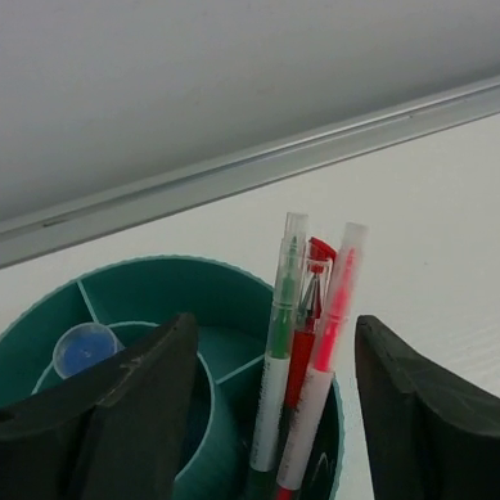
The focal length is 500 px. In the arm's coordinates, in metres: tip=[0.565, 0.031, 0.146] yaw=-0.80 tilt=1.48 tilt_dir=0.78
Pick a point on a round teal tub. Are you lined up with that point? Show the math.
Round teal tub: pixel (136, 293)
Going straight down, the gripper lands at: (284, 383)
Gap right in the image ≈ -0.069 m
Gap up in the image ≈ 0.051 m
Image right, in the arm's axes = (cos(yaw), sin(yaw)) = (cos(-0.80), sin(-0.80)) = (0.697, -0.717)
Image up, in the arm's axes = (-sin(yaw), cos(yaw)) = (0.717, 0.697)
Move = gap right · image right + gap up · image up = -0.069 · (0.697, -0.717) + 0.051 · (0.717, 0.697) = (-0.012, 0.085) m
Goal = tip + move = (0.565, 0.031) + (-0.012, 0.085) = (0.553, 0.116) m
Length of the move = √((-0.012)² + 0.085²) = 0.086 m
Lined up (within 0.02 m)? 0.086 ≥ 0.02, so no
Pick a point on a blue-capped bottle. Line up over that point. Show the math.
Blue-capped bottle: pixel (85, 348)
Going straight down, the gripper lands at: (284, 383)
Gap right in the image ≈ -0.049 m
Gap up in the image ≈ -0.013 m (measured in the arm's xy plane; from this camera angle, the point appears above the landing spot)
Image right, in the arm's axes = (cos(yaw), sin(yaw)) = (cos(-0.80), sin(-0.80)) = (0.697, -0.717)
Image up, in the arm's axes = (-sin(yaw), cos(yaw)) = (0.717, 0.697)
Move = gap right · image right + gap up · image up = -0.049 · (0.697, -0.717) + (-0.013) · (0.717, 0.697) = (-0.043, 0.026) m
Goal = tip + move = (0.565, 0.031) + (-0.043, 0.026) = (0.522, 0.057) m
Length of the move = √((-0.043)² + 0.026²) = 0.050 m
Lined up before moving (within 0.02 m)? 0.050 ≥ 0.02, so no
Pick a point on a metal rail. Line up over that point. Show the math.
Metal rail: pixel (302, 154)
Going straight down, the gripper lands at: (284, 383)
Gap right in the image ≈ 0.004 m
Gap up in the image ≈ 0.228 m
Image right, in the arm's axes = (cos(yaw), sin(yaw)) = (cos(-0.80), sin(-0.80)) = (0.697, -0.717)
Image up, in the arm's axes = (-sin(yaw), cos(yaw)) = (0.717, 0.697)
Move = gap right · image right + gap up · image up = 0.004 · (0.697, -0.717) + 0.228 · (0.717, 0.697) = (0.166, 0.156) m
Goal = tip + move = (0.565, 0.031) + (0.166, 0.156) = (0.731, 0.187) m
Length of the move = √(0.166² + 0.156²) = 0.228 m
Lined up before moving (within 0.02 m)? 0.228 ≥ 0.02, so no
